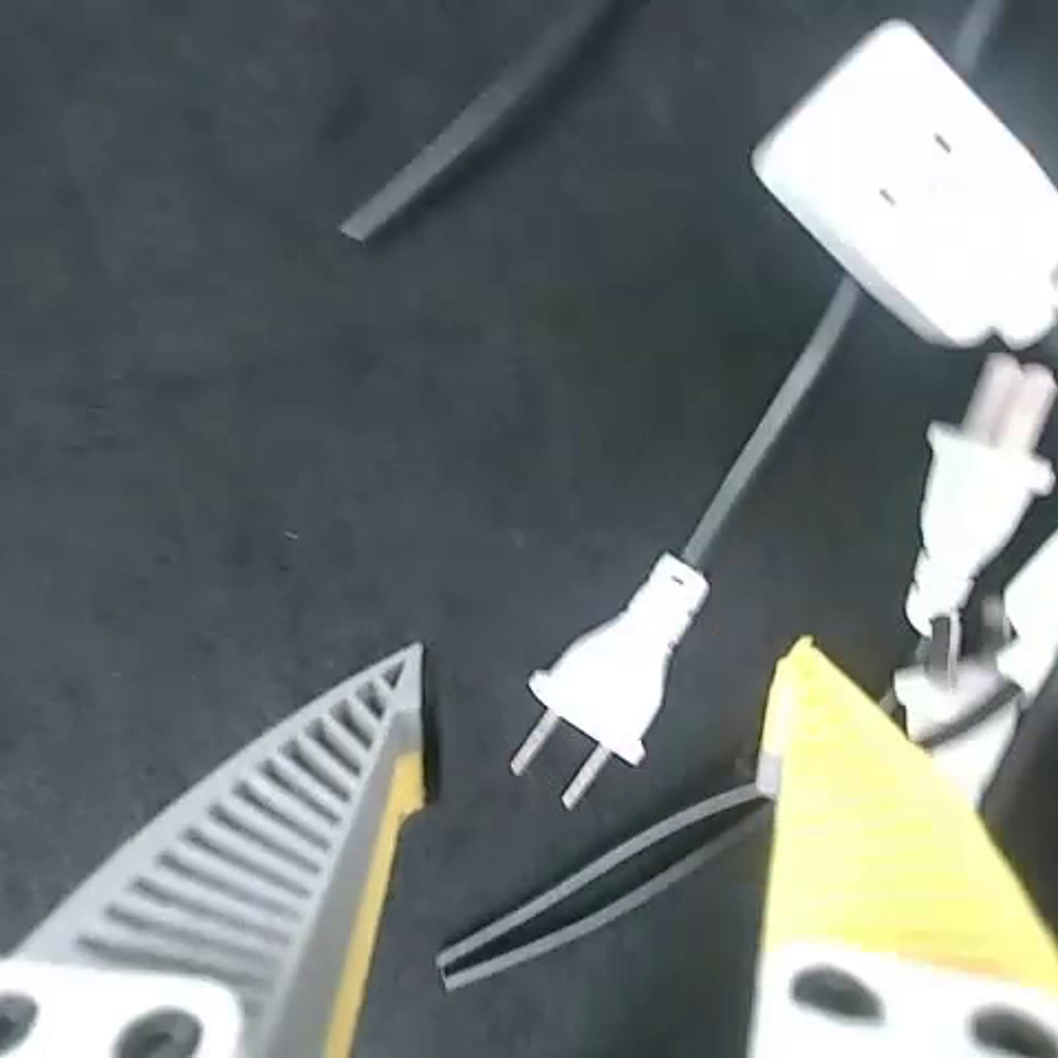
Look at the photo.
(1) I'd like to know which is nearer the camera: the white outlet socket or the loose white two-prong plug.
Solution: white outlet socket
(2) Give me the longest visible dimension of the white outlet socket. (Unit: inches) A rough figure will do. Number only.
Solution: 2
